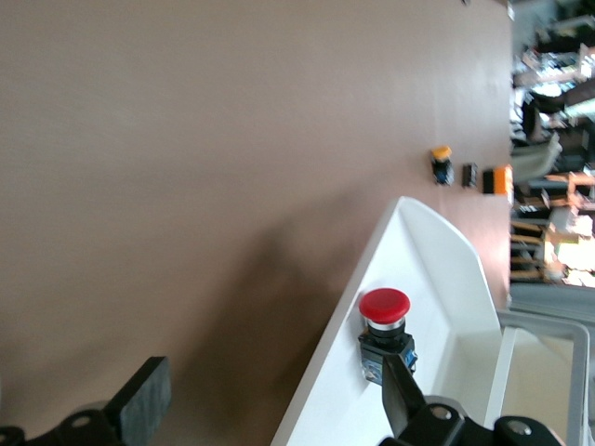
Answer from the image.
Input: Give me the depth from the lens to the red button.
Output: Depth: 29.2cm.
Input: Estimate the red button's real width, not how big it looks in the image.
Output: 4.0cm, roughly.
